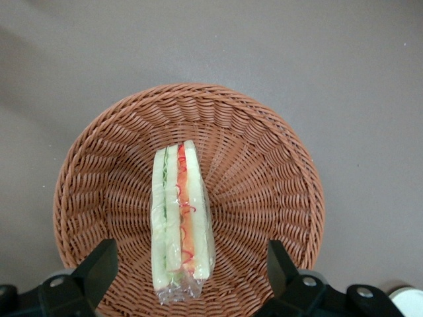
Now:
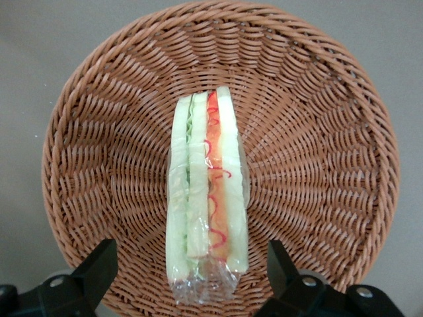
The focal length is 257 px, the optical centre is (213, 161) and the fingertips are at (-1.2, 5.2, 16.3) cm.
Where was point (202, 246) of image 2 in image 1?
[175, 263]
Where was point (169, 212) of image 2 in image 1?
[152, 241]
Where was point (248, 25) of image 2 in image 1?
[201, 98]
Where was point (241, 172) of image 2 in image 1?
[203, 206]
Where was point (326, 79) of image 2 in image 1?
[264, 131]
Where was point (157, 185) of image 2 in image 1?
[145, 218]
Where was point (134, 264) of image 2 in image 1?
[130, 284]
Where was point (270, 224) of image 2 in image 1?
[237, 241]
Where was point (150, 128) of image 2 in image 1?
[136, 174]
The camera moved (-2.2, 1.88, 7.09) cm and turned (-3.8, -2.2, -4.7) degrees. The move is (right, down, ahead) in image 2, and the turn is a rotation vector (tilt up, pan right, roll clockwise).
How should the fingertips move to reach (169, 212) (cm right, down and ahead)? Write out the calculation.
Match in image 1: (152, 241)
Lens distortion: small, but there's too little parallax to triangulate reliably
Depth by eye: about 15.9 cm
Right of the camera = (x - centre x) * depth / focal length = (169 - 213) * 15.9 / 257 = -2.7 cm
Down from the camera = (y - centre y) * depth / focal length = (212 - 161) * 15.9 / 257 = 3.2 cm
Offset = (right, down, depth) - fingertips = (-2.7, 3.2, 15.9) - (-1.2, 5.2, 16.3) = (-1.5, -2.0, -0.4) cm
Between the fingers? no
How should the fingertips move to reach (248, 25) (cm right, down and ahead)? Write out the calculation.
Match in image 1: (201, 98)
Lens distortion: small
With the camera's turn undone = (201, 98) rotated by (3.8, 2.2, 4.7) degrees = (217, 79)
Shift in y = 79 - 25 = 54 px
Pixels from centre = 79 - 161 = -82 px
Depth = (focal length * move down - pixels from centre * move ahead) / shift = (257 * 1.88 - (-82) * 7.09) / 54 = (483.16 - (-581.38)) / 54 = 1064.54 / 54 = 19.7 cm
Right of the camera = (x - centre x) * depth / focal length = (248 - 213) * 19.7 / 257 = 2.7 cm
Down from the camera = (y - centre y) * depth / focal length = (25 - 161) * 19.7 / 257 = -10.4 cm
Offset = (right, down, depth) - fingertips = (2.7, -10.4, 19.7) - (-1.2, 5.2, 16.3) = (3.9, -15.6, 3.4) cm
Between the fingers? no
